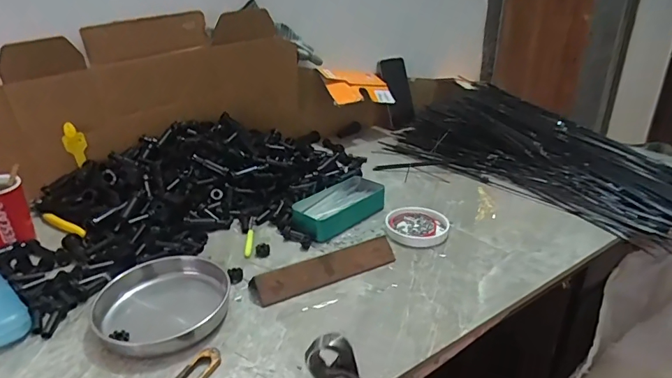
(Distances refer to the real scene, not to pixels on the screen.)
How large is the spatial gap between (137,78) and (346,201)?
44.1cm

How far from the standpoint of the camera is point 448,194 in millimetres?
777

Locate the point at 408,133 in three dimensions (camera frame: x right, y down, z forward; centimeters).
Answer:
(16.8, -12.9, 103.9)

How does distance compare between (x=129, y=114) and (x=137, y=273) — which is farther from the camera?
(x=129, y=114)

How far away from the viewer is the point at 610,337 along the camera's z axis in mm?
860

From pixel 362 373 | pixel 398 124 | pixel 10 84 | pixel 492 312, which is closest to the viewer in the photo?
pixel 362 373

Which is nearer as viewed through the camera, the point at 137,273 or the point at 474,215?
the point at 137,273

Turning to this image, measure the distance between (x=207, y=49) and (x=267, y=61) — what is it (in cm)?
13.4

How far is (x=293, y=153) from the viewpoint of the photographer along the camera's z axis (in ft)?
2.841

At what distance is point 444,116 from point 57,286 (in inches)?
31.79

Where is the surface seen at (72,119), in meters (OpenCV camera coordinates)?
(-0.445, -0.118, 0.757)

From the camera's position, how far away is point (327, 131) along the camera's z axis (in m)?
1.091

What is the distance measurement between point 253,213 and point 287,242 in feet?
0.343

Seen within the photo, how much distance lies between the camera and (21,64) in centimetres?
67.4

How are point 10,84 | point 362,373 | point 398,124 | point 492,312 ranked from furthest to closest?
point 398,124 > point 10,84 > point 492,312 > point 362,373

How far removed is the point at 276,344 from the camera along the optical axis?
0.455 m

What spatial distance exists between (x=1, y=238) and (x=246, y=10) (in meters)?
0.534

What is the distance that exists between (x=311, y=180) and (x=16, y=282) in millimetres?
444

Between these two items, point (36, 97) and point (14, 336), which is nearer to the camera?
point (14, 336)

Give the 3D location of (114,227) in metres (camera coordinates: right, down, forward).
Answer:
(-0.313, 0.054, 0.630)

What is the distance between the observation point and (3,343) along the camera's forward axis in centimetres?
45.9

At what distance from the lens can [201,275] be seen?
1.786 feet

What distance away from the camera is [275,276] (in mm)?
526
